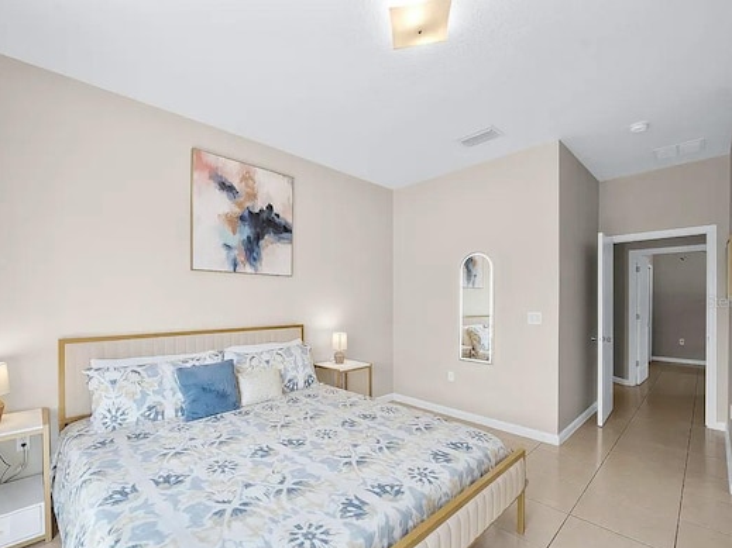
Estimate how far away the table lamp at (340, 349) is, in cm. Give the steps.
Endpoints: (339, 331), (339, 364)
Real size ~ 35.3 cm
Size in pixels = 364 - 331 = 33 px
Focal length ~ 360 px
Depth = focal length * real size / size in pixels = 360 * 35.3 / 33 = 385.1 cm
